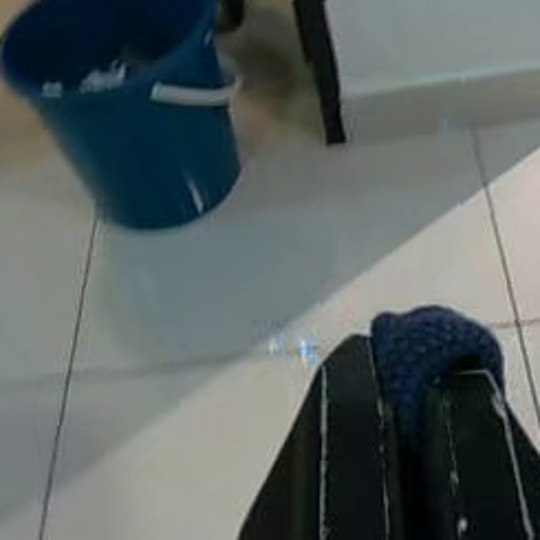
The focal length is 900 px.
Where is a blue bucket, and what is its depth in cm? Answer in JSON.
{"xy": [150, 139], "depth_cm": 102.6}
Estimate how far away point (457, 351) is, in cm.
9.0
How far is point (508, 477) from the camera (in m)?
0.078
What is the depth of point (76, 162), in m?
1.079
